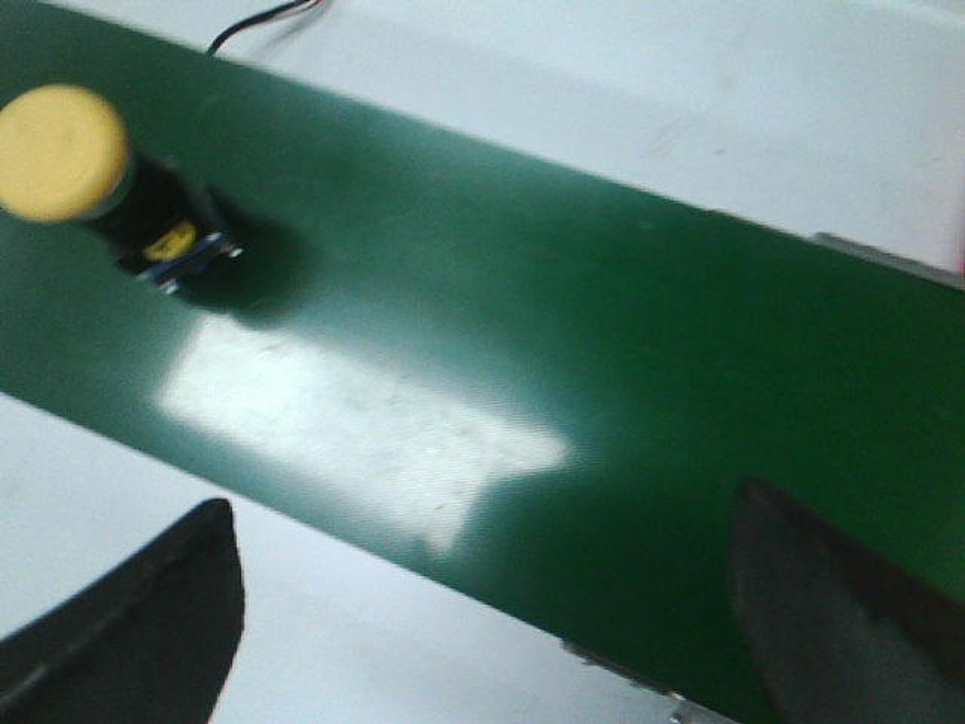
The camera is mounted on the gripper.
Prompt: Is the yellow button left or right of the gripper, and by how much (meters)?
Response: About 0.105 m to the left.

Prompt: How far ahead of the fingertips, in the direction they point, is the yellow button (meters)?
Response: Approx. 0.090 m.

